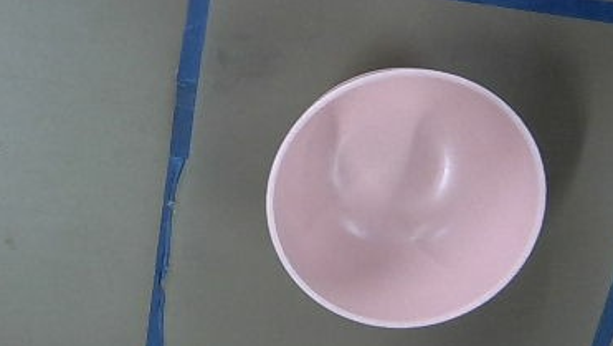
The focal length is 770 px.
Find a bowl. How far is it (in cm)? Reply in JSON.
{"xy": [408, 181], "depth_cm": 38.0}
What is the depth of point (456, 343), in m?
0.413
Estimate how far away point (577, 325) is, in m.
0.408
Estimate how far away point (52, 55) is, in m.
0.368
